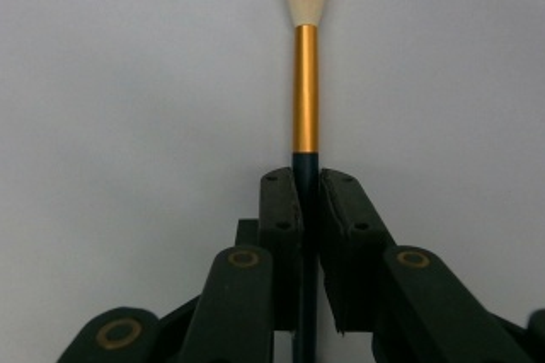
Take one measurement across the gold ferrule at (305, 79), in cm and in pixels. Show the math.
Physical span ~ 3.2 cm
Edges: (305, 26), (305, 152)
Span in the image = 152 - 26 = 126 px
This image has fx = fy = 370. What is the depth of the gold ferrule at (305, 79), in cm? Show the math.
Depth = focal length * physical span / span in the image = 370 * 3.2 / 126 = 9.4 cm
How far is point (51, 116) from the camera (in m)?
0.107
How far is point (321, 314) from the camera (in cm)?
9.9
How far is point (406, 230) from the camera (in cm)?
10.6
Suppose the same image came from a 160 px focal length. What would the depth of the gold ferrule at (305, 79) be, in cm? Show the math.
Depth = focal length * physical span / span in the image = 160 * 3.2 / 126 = 4.1 cm
